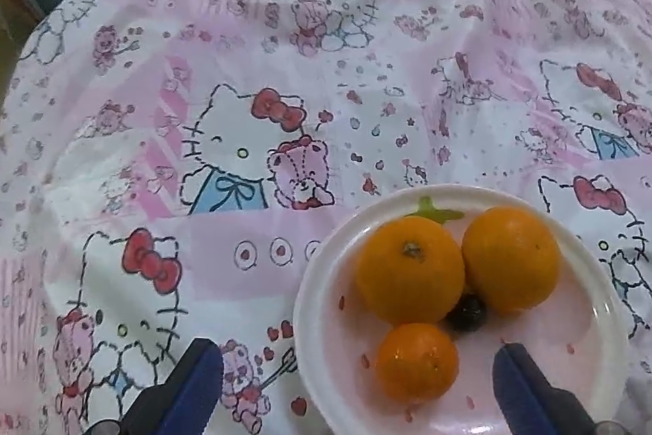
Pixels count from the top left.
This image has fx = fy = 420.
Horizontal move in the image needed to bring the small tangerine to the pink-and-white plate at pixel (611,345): right.
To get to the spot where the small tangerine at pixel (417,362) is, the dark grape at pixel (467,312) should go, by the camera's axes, 3.5 centimeters to the left, 1.7 centimeters down and 3.8 centimeters back.
